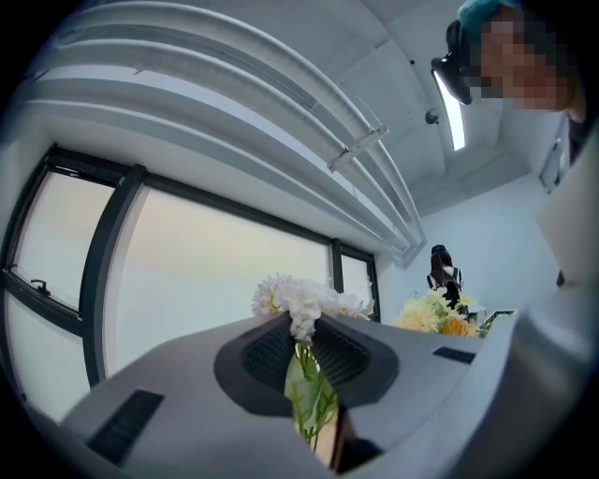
Judging from the image, how far is pixel (187,329) from the blooms seen at (301,300) in cm? Roughly is fine. 83
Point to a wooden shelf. Can't see any wooden shelf
Measure the straight-line distance from pixel (422,167) to pixel (309,251). Report lengths in cm. Roughly is fine. 279
Distance of pixel (318,274) from the lens in cm? Roughly is fine. 124
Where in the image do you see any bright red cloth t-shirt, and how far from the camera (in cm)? Bright red cloth t-shirt not found
